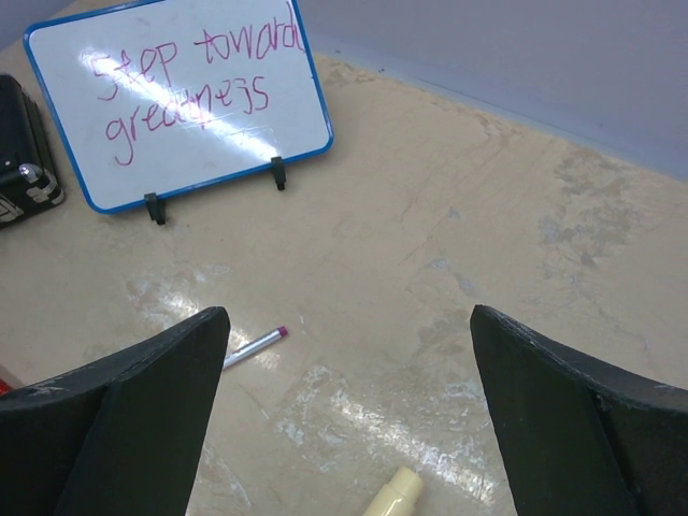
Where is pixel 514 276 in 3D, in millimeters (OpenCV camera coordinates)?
(176, 13, 459)

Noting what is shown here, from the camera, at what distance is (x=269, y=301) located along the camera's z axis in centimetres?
45.4

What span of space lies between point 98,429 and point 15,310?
502 millimetres

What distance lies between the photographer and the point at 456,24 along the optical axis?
533 mm

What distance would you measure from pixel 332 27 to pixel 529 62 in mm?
294

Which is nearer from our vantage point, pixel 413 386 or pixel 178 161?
pixel 413 386

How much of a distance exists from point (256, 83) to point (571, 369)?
49.5cm

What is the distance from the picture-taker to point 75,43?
17.99 inches

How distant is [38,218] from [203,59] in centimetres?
28.3

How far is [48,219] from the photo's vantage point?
0.514 meters

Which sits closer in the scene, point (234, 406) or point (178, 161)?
point (234, 406)

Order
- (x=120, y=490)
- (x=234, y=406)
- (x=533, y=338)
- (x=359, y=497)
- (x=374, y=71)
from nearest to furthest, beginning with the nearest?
(x=120, y=490) < (x=533, y=338) < (x=359, y=497) < (x=234, y=406) < (x=374, y=71)

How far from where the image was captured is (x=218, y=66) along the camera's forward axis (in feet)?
1.593

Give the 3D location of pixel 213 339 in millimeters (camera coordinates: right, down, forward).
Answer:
(-44, 24, 134)

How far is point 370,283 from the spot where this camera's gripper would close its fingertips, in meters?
0.312

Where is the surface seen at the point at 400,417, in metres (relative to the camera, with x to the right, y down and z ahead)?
(0.045, 0.143, 0.394)

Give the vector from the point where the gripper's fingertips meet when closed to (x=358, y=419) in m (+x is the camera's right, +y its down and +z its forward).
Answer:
(0.007, 0.127, 0.245)

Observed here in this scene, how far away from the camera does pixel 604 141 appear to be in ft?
1.789

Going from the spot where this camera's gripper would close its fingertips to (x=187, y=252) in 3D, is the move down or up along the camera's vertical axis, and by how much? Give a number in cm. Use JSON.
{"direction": "up", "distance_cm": 3.2}

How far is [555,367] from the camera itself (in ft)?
0.311

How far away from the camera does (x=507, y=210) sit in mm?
500

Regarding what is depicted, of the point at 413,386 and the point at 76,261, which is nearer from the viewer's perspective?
the point at 413,386

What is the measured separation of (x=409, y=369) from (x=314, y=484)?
0.442 ft

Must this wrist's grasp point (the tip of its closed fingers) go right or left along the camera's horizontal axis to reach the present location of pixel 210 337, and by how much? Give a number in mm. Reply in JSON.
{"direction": "left", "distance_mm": 43}

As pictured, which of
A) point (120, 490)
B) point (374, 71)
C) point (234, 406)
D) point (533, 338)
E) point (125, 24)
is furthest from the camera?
point (374, 71)

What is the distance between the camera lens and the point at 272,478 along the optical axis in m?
0.373

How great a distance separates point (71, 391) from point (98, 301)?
0.449 m
